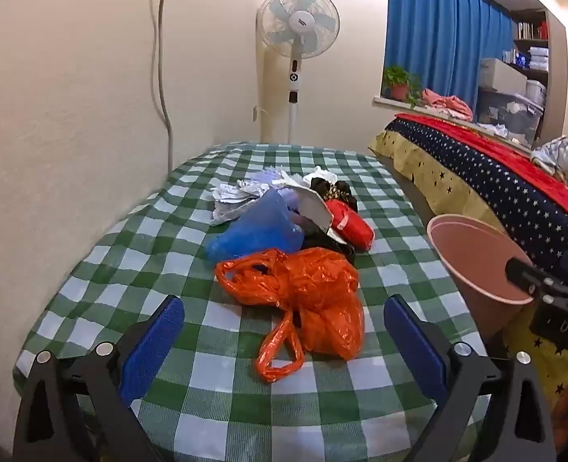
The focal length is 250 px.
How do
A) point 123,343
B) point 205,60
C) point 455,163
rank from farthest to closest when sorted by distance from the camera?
point 455,163 → point 205,60 → point 123,343

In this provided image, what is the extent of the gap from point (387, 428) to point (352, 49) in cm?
176.2

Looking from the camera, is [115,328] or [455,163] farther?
[455,163]

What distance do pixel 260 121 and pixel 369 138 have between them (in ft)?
2.461

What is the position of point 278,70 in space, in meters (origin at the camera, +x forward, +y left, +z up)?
(1.387, 0.034, 1.034)

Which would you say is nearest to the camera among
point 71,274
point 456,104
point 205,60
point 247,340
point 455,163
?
point 247,340

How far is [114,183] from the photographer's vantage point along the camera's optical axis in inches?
11.73

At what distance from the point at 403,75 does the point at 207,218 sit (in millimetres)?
1908

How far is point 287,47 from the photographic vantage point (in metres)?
1.081

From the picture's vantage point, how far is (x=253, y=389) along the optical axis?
152 mm

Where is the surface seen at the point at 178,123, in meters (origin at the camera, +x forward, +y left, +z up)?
(0.463, 0.224, 0.226)

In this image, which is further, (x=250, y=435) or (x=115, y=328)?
(x=115, y=328)

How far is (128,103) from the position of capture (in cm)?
28.6

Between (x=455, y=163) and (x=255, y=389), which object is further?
(x=455, y=163)

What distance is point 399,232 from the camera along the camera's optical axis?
1.108 ft

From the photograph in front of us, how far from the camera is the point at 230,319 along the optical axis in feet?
0.679

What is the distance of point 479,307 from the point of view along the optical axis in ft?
0.835

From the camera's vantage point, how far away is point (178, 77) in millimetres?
413

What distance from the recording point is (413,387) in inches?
5.90

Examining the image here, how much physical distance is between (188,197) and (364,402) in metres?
0.361

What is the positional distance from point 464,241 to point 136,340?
0.559 m

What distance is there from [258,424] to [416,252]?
10.71 inches

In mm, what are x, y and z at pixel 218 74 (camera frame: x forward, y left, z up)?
(636, 198, 473)
